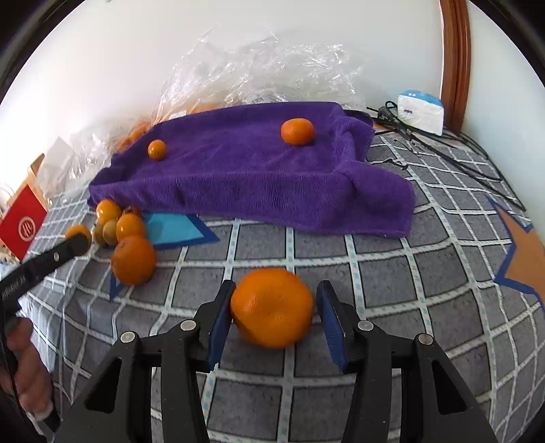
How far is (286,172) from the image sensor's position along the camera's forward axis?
144 mm

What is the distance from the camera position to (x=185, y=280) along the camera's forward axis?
138 mm

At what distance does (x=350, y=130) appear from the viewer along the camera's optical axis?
185 millimetres

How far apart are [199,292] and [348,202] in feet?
0.39

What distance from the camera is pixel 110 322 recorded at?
0.370ft

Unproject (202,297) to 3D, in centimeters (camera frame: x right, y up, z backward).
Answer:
(-4.9, -4.4, -12.8)

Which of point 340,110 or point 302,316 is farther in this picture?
point 340,110

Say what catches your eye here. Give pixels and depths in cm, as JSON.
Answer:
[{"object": "checked tablecloth", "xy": [392, 290], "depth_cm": 11.3}, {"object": "blurred mandarin", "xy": [273, 307], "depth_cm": 9.2}]

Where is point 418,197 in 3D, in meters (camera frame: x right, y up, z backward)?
(0.125, 0.030, -0.152)

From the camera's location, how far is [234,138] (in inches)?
10.79

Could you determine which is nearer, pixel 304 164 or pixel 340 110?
pixel 304 164

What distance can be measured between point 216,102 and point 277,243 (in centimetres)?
36.0

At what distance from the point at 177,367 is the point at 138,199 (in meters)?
0.19

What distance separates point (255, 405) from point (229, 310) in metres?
0.06

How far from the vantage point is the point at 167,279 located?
5.51 inches

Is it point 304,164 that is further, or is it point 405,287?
point 304,164

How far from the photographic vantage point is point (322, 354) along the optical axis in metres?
0.10

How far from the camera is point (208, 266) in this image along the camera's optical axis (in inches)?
5.70
